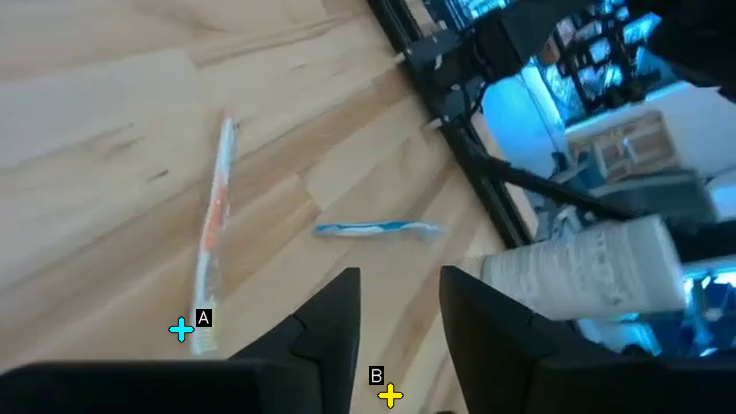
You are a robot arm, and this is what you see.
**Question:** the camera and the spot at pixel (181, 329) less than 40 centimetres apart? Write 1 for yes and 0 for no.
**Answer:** 1

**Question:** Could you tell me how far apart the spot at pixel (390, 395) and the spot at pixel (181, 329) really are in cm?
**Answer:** Roughly 20.0 centimetres in a straight line.

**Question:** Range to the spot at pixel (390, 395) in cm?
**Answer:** About 34.2 centimetres.

